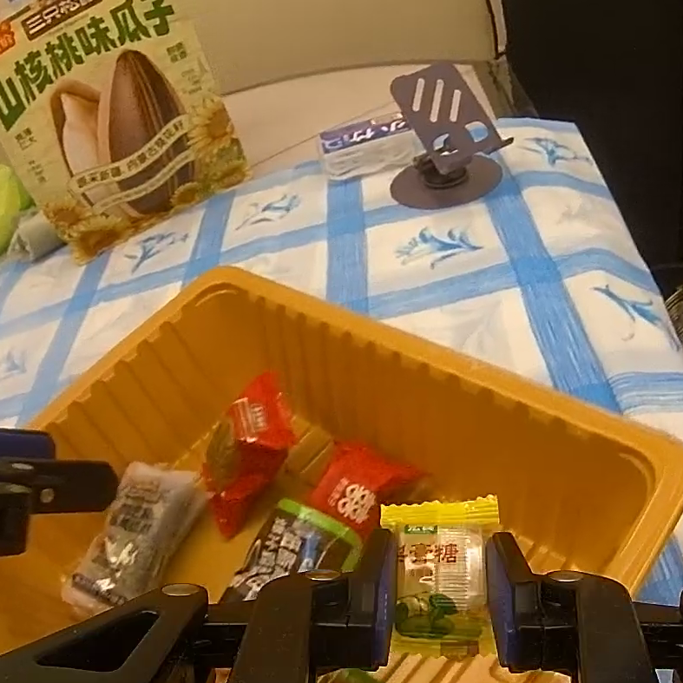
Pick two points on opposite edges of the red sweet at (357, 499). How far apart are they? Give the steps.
Actual size ≈ 3.4 cm
Edge pixels: (345, 523), (381, 455)
Apparent size = sqrt((381 - 345)^2 + (523 - 455)^2) = 77 px
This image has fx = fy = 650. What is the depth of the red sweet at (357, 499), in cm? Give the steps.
Depth = focal length * actual size / apparent size = 650 * 3.4 / 77 = 28.7 cm
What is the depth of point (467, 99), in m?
0.439
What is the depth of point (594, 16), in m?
0.767
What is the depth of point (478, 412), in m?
0.251
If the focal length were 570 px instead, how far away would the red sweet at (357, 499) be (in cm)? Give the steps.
Depth = focal length * actual size / apparent size = 570 * 3.4 / 77 = 25.2 cm
